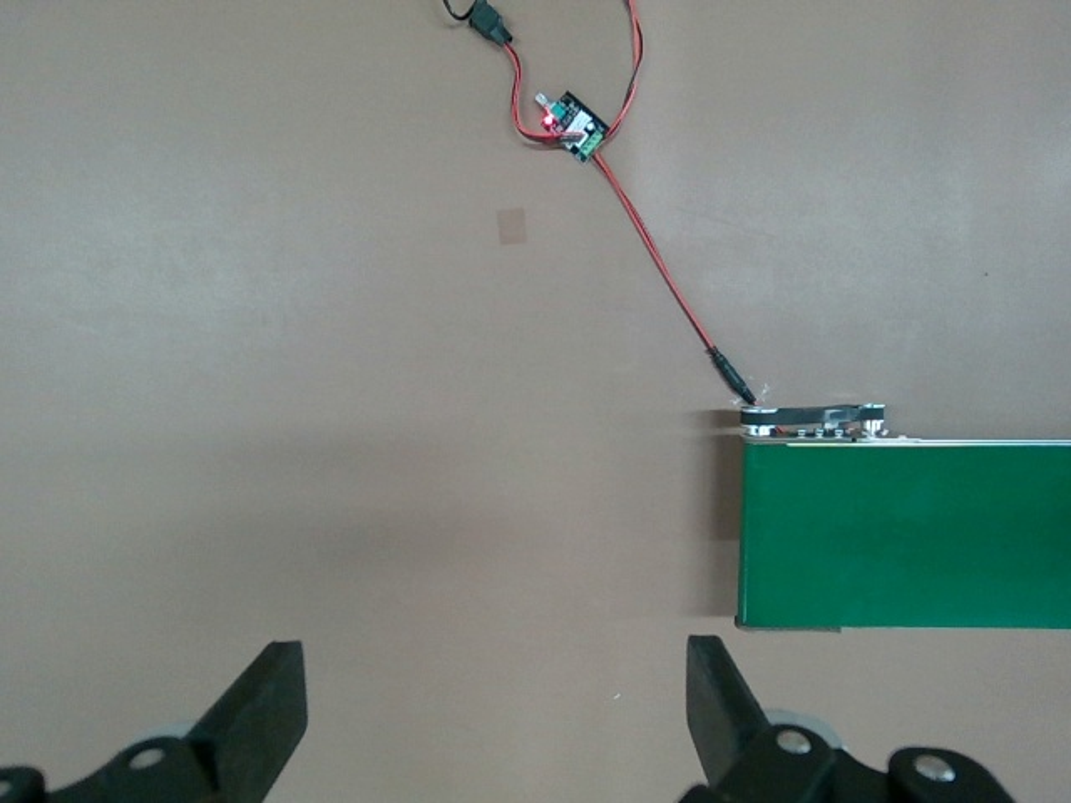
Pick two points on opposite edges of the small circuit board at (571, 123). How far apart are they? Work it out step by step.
Physical size: about 6.6 cm
Endpoints: (539, 94), (597, 147)
Size in the image = sqrt((597 - 539)^2 + (147 - 94)^2) = 79 px
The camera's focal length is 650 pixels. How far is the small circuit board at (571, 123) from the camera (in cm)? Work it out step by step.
Depth = focal length * physical size / size in the image = 650 * 6.6 / 79 = 54.3 cm
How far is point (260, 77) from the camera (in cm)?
54.9
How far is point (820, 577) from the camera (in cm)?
50.9
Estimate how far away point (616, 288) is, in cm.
55.8
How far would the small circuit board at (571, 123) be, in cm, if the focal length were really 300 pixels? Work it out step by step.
Depth = focal length * physical size / size in the image = 300 * 6.6 / 79 = 25.1 cm
